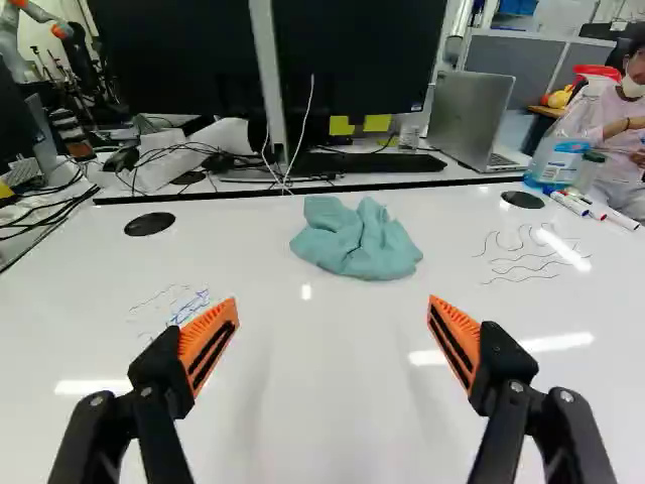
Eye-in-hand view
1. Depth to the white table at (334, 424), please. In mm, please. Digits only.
218
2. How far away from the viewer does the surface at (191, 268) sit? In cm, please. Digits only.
37.5
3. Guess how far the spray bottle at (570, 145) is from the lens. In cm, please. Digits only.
53.8
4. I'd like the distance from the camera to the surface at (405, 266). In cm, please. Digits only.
36.3
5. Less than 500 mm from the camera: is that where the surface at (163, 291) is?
yes
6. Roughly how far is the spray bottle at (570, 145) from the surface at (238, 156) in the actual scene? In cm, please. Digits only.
85.8
